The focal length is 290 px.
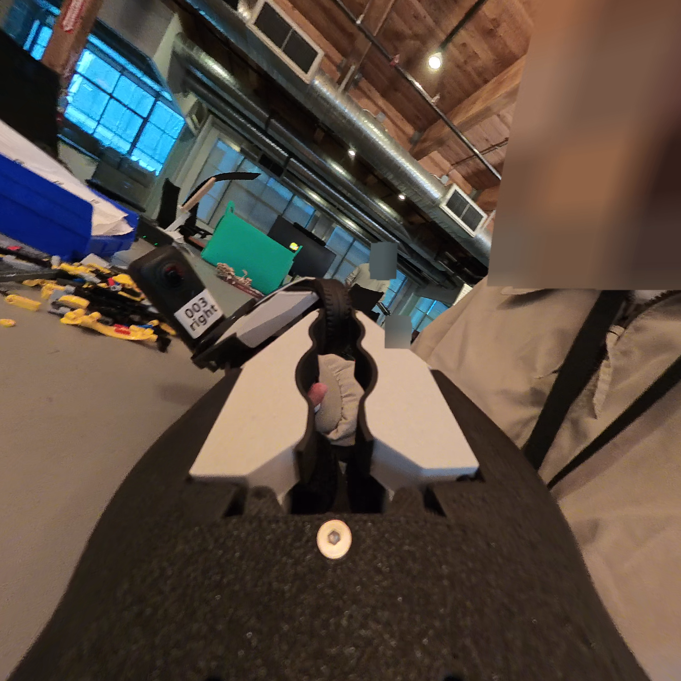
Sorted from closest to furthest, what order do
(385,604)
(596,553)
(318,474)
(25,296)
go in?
(385,604) < (596,553) < (318,474) < (25,296)

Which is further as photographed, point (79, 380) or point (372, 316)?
point (372, 316)

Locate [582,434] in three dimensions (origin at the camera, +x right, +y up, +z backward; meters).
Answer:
(0.165, -0.064, -0.194)

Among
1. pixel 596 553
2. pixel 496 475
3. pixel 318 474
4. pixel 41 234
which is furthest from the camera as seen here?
pixel 41 234

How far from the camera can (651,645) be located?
0.126 metres

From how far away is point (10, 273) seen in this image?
303mm

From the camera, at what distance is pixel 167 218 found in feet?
9.038

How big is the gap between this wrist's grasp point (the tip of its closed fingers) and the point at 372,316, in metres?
3.551

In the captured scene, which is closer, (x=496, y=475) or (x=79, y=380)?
(x=496, y=475)

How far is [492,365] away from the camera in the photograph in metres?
0.273

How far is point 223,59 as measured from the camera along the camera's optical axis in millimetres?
4228

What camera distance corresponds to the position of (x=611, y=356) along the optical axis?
0.652 ft

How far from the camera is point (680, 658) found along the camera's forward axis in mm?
120

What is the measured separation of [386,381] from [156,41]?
19.853 feet

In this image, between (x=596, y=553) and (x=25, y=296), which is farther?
(x=25, y=296)

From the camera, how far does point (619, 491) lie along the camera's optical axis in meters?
0.164

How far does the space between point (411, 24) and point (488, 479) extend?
4064mm

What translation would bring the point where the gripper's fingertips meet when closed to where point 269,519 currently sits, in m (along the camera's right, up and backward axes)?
(-0.013, -0.047, 0.100)

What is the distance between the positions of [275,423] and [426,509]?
0.041m

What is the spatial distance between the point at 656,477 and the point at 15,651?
29.8 centimetres

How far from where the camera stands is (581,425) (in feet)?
0.648

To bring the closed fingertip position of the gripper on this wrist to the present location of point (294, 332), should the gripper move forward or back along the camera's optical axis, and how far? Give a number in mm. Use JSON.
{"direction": "back", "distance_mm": 39}

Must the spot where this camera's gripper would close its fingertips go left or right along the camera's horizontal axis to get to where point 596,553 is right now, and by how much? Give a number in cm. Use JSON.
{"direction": "right", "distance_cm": 13.9}

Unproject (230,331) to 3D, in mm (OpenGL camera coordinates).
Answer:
(-80, 7, -207)

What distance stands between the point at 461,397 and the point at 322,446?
0.215 m

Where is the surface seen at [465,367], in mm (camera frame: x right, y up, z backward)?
(128, -28, -291)
